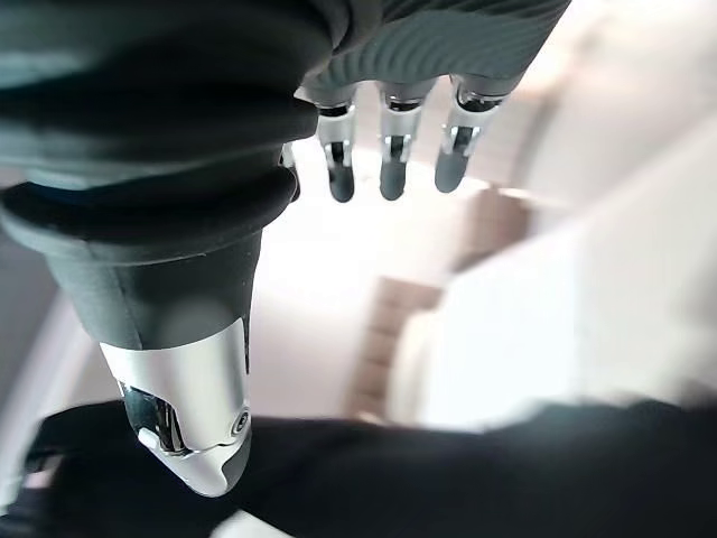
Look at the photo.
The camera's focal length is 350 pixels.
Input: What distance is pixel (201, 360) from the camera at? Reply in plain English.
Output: Around 2.7 inches.
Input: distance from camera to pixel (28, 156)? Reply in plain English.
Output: Roughly 1.8 inches.
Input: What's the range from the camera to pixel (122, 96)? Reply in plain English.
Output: It's 1.7 inches away.
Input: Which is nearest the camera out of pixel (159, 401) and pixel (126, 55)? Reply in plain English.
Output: That's pixel (126, 55).
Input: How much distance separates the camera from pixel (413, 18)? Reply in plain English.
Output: Roughly 2.5 inches from the viewpoint.
